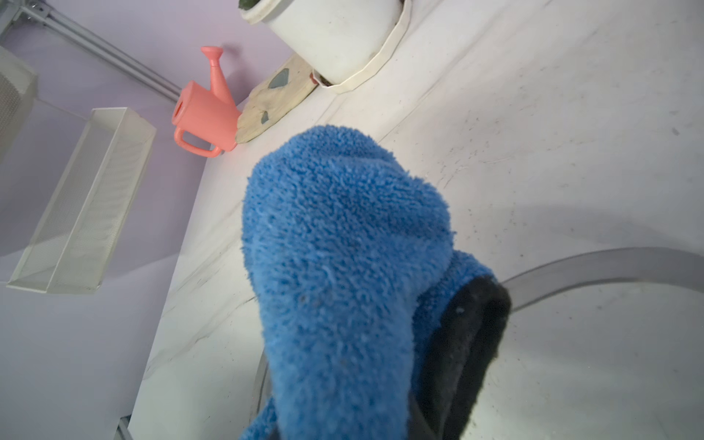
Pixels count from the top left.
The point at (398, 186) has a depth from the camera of 74 millimeters.
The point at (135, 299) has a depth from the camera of 572 millimeters.
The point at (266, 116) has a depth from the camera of 474 millimeters.
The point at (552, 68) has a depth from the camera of 192 millimeters.
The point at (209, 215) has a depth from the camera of 553 millimeters.
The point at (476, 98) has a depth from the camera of 225 millimeters.
